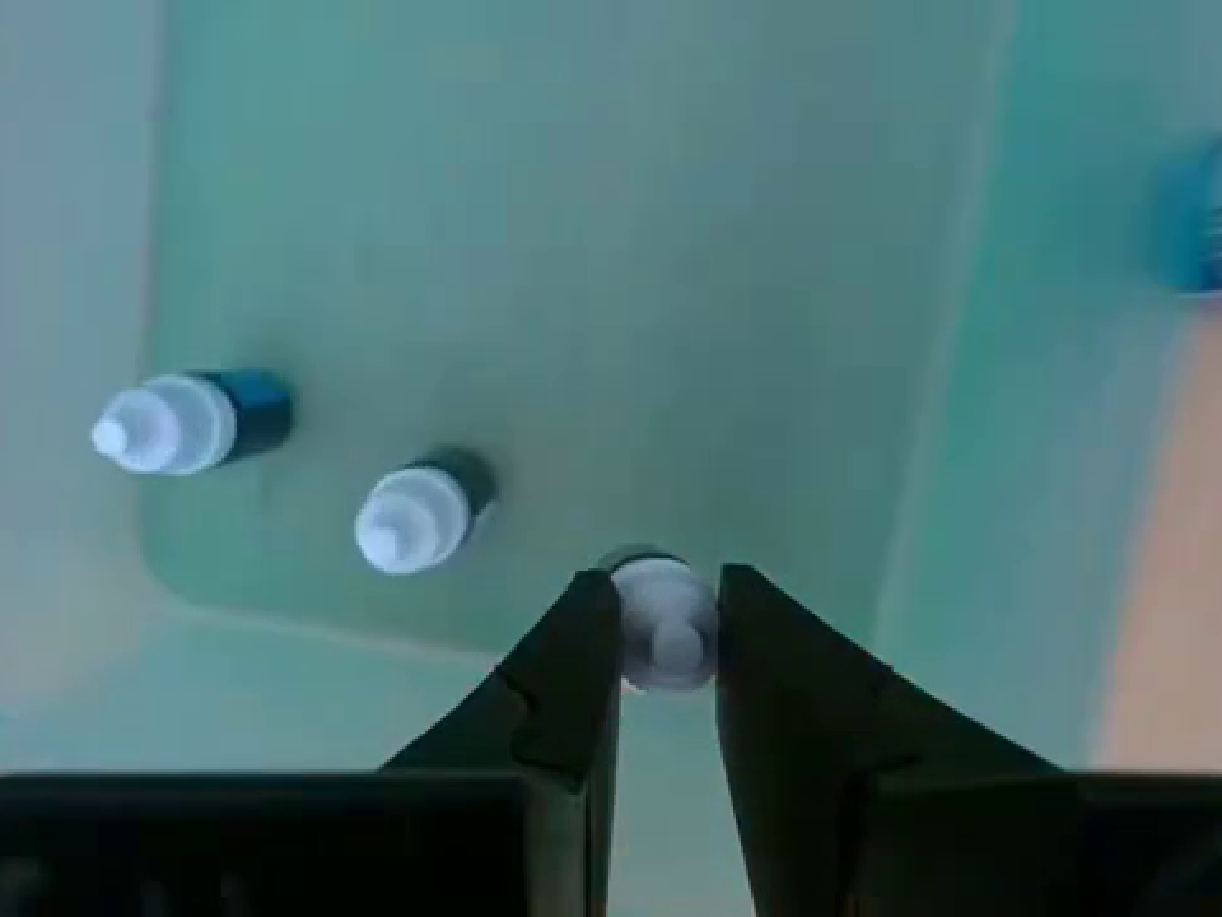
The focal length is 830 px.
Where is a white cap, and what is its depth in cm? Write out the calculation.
Pixel: (670, 602)
Edges: (660, 557), (677, 688)
Size in pixels = √((677 − 660)² + (688 − 557)²) = 132 px
Actual size ≈ 1.7 cm
Depth = focal length × actual size ÷ size in pixels = 830 × 1.7 ÷ 132 = 10.7 cm
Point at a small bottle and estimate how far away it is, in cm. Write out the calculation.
Pixel: (189, 421)
Edges: (189, 372), (195, 472)
Size in pixels = √((195 − 189)² + (472 − 372)²) = 100 px
Actual size ≈ 1.8 cm
Depth = focal length × actual size ÷ size in pixels = 830 × 1.8 ÷ 100 = 14.9 cm
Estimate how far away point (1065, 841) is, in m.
0.04
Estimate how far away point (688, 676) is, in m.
0.10
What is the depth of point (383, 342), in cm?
17.4
